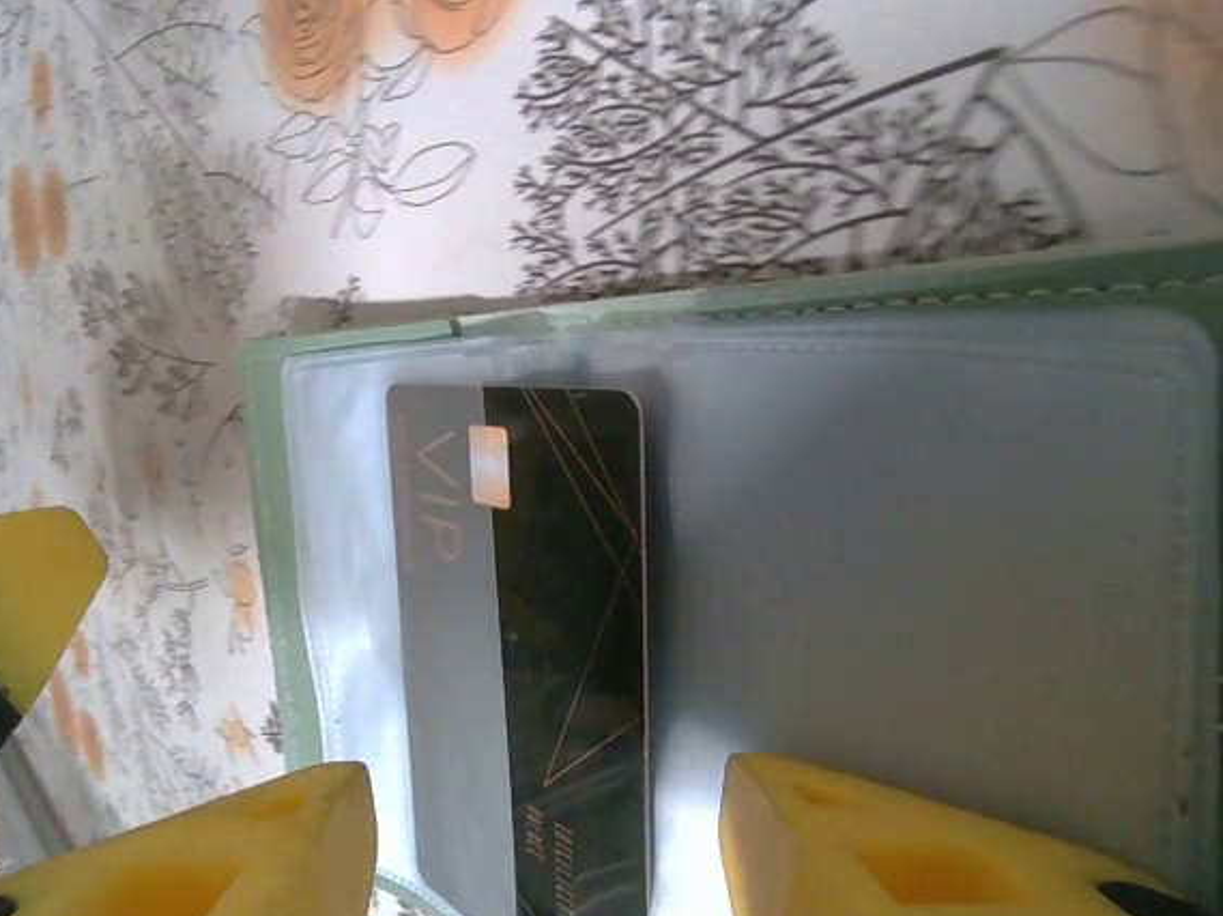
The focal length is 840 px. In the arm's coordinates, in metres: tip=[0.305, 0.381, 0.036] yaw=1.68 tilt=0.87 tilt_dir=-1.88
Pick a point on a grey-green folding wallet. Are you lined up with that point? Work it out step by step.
Grey-green folding wallet: pixel (933, 536)
Where the gripper would land if lowered straight down: (646, 750)
Offset right in the image: about 0.034 m
Offset up in the image: about 0.032 m
Image right, in the arm's axes = (cos(yaw), sin(yaw)) = (cos(1.68), sin(1.68)) = (-0.109, 0.994)
Image up, in the arm's axes = (-sin(yaw), cos(yaw)) = (-0.994, -0.109)
Move = offset right * image right + offset up * image up = 0.034 * (-0.109, 0.994) + 0.032 * (-0.994, -0.109) = (-0.036, 0.030) m
Goal = tip + move = (0.305, 0.381) + (-0.036, 0.030) = (0.269, 0.411) m
Length of the move = sqrt((-0.036)^2 + 0.030^2) = 0.047 m
Lined up (within 0.02 m)? 0.047 >= 0.02, so no
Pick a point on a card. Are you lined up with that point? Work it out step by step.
Card: pixel (519, 482)
Where the gripper would land if lowered straight down: (646, 750)
Offset right in the image: about -0.020 m
Offset up in the image: about 0.032 m
Image right, in the arm's axes = (cos(yaw), sin(yaw)) = (cos(1.68), sin(1.68)) = (-0.109, 0.994)
Image up, in the arm's axes = (-sin(yaw), cos(yaw)) = (-0.994, -0.109)
Move = offset right * image right + offset up * image up = -0.020 * (-0.109, 0.994) + 0.032 * (-0.994, -0.109) = (-0.030, -0.023) m
Goal = tip + move = (0.305, 0.381) + (-0.030, -0.023) = (0.275, 0.358) m
Length of the move = sqrt((-0.030)^2 + (-0.023)^2) = 0.038 m
Lined up (within 0.02 m)? 0.038 >= 0.02, so no
